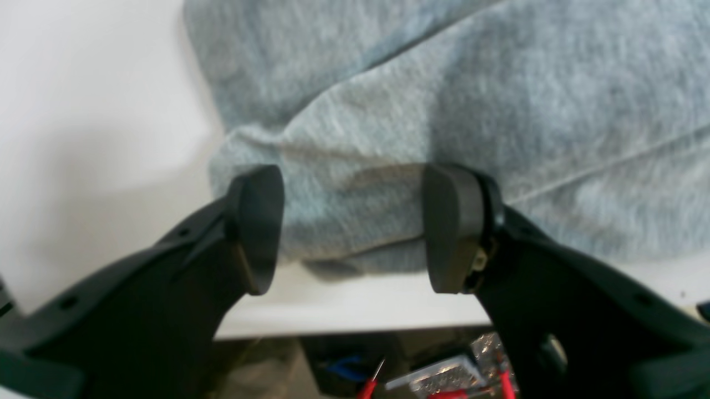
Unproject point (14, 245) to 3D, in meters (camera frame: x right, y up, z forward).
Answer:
(-0.264, -0.032, 0.224)

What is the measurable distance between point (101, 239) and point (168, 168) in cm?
9.2

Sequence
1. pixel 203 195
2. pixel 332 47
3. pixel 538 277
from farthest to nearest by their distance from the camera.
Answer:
1. pixel 203 195
2. pixel 332 47
3. pixel 538 277

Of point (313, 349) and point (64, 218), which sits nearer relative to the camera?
point (64, 218)

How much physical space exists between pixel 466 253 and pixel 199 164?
5.36 inches

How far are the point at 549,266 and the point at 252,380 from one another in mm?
832

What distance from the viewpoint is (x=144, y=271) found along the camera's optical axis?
0.061 meters

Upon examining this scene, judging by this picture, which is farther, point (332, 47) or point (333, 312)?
point (333, 312)

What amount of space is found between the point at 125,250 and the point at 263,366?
66.9 cm

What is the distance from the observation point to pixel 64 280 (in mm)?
226

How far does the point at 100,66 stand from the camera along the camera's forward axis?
146 millimetres

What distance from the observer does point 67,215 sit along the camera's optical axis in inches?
7.79

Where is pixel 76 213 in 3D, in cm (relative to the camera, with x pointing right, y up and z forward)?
(-18.7, -0.7, 19.5)

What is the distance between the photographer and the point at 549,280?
0.066 metres

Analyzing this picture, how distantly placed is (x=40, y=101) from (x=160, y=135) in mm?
82

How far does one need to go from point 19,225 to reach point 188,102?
0.193 m

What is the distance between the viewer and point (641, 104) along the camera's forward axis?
0.301 feet

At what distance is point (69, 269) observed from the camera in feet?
0.720

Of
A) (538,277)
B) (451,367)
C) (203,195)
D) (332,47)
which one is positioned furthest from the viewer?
(451,367)

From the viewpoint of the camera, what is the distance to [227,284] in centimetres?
8.3

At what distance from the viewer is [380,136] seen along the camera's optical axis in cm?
10.4

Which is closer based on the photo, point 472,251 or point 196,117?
point 472,251

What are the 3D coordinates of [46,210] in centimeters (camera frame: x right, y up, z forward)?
(-21.4, -0.6, 20.2)
